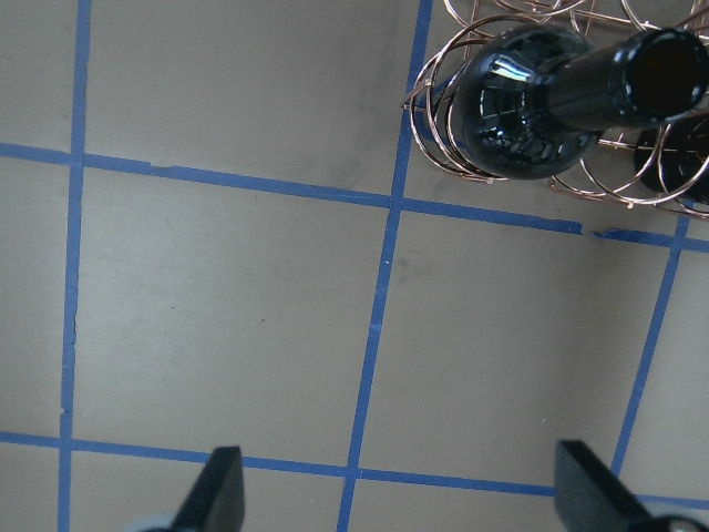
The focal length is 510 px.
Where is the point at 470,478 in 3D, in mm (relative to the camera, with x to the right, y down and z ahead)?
(98, 193, 459)

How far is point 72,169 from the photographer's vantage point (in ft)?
1.27

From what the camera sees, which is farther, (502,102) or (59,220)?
(59,220)

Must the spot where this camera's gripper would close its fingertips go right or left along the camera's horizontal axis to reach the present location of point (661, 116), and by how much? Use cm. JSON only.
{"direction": "right", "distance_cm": 7.7}

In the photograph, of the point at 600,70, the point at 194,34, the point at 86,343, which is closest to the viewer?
the point at 600,70

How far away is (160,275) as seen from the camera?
1.339ft

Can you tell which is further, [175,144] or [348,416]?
[348,416]

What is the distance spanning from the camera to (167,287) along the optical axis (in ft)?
1.35

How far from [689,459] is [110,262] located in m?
0.54

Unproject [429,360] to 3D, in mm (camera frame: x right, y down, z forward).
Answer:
(58, 83, 434)

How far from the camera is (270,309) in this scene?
1.373 feet

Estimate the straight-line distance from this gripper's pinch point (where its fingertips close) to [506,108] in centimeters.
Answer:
15.4

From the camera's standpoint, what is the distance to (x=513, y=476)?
0.46m

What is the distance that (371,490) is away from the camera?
45.7cm

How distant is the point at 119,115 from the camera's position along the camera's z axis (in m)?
0.38

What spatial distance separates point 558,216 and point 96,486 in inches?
17.89

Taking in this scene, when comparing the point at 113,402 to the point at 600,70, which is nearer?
the point at 600,70

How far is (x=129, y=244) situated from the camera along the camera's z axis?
0.40m

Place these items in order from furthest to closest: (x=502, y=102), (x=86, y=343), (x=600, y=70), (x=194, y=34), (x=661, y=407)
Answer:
(x=661, y=407)
(x=86, y=343)
(x=194, y=34)
(x=502, y=102)
(x=600, y=70)

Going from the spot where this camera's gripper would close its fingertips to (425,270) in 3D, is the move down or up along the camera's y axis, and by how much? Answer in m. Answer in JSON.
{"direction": "up", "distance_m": 0.053}

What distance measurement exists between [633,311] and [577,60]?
316mm

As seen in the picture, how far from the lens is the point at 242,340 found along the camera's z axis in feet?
1.39

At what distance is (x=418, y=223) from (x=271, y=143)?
0.425 ft

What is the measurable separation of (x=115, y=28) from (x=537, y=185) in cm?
33.9

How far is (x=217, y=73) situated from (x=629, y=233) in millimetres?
348

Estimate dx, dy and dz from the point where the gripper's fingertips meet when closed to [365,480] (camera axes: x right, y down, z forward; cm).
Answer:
(-0.7, 13.3, 29.5)

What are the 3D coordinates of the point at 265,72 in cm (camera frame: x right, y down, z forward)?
(-7.1, -14.1, 38.0)
